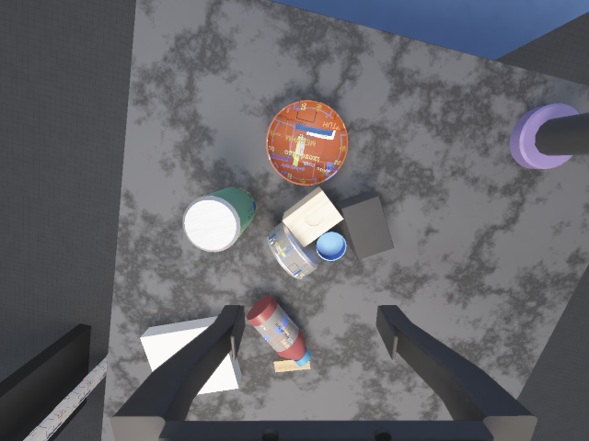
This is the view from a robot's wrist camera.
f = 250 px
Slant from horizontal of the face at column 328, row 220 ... 0°
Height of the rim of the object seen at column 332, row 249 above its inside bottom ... 17 millimeters
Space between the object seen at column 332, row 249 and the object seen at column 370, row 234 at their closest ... 5 millimeters
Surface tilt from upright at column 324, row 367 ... 90°
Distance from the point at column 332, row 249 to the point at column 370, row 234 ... 80 millimeters
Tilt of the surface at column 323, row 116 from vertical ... 44°
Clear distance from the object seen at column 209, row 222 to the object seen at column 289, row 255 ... 30 millimeters
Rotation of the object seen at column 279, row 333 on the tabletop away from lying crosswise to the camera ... 53°
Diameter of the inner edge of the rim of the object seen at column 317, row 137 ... 110 millimeters
